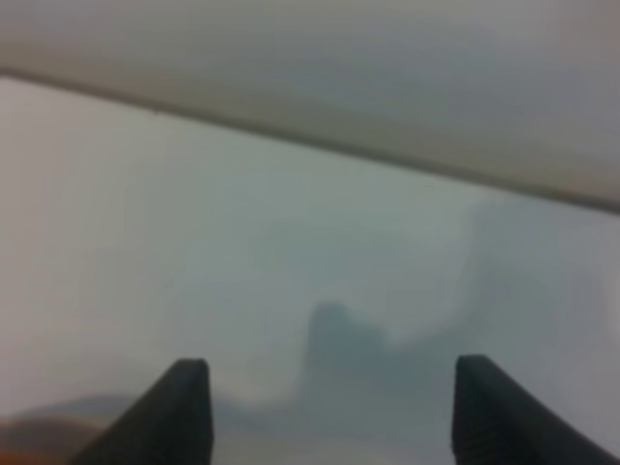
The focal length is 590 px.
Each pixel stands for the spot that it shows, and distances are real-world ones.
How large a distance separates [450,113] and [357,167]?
0.05 metres

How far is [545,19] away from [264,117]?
14.1cm

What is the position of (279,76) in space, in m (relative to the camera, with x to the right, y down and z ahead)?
(-0.015, -0.073, 0.275)

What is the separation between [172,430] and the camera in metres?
0.10

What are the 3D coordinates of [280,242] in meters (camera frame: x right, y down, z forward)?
(-0.013, 0.003, 0.232)

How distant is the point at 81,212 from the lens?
24.1 cm

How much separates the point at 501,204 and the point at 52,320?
177 millimetres

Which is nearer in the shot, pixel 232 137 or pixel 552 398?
pixel 552 398

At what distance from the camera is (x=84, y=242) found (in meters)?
0.23

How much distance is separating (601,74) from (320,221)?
0.394 ft

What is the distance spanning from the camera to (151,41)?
27.8 centimetres

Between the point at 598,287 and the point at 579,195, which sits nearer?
the point at 598,287

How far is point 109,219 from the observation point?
0.24m

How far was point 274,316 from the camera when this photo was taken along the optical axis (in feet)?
0.71

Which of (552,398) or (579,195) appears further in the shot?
(579,195)

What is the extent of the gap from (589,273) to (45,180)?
21.9cm

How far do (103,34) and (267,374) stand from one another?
0.18 m

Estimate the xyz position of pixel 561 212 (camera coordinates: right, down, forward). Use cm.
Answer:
(9.8, -0.8, 23.3)

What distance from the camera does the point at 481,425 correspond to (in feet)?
0.35

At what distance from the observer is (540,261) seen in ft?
0.73

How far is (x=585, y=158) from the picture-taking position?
265 mm
